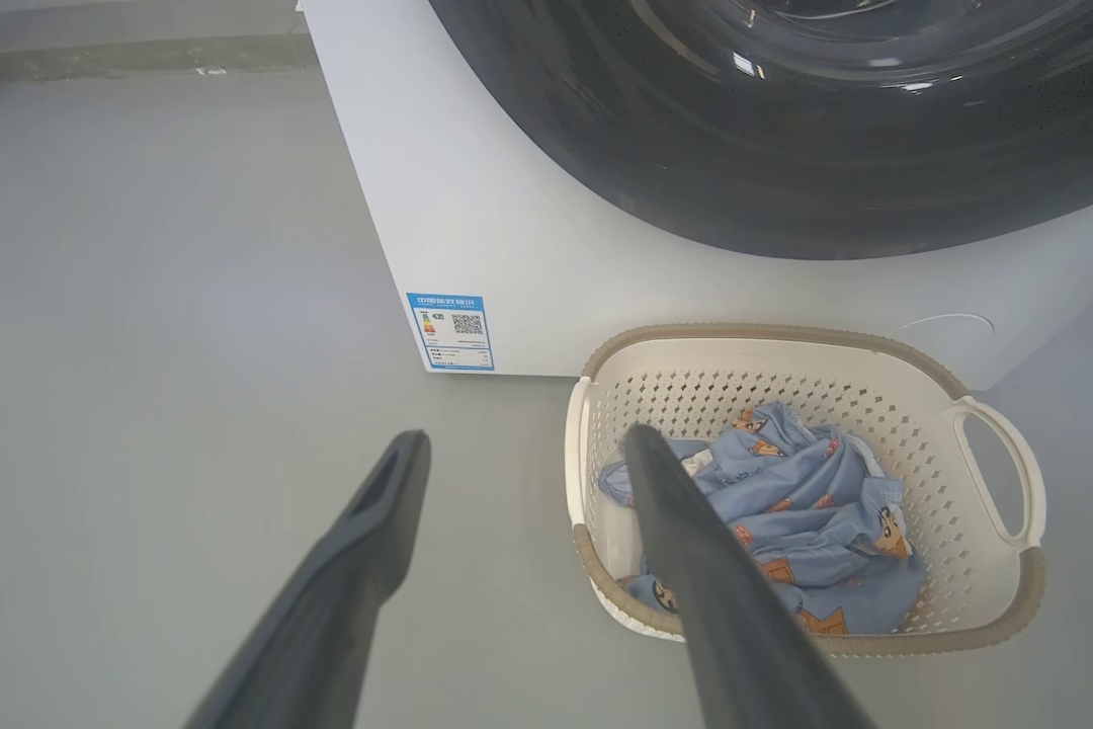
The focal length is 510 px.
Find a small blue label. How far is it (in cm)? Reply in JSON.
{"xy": [450, 331], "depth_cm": 47.2}
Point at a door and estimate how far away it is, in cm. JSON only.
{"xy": [806, 172], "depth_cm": 28.0}
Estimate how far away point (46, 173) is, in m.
0.774
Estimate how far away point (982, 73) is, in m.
0.254
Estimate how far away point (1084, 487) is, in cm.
44.6
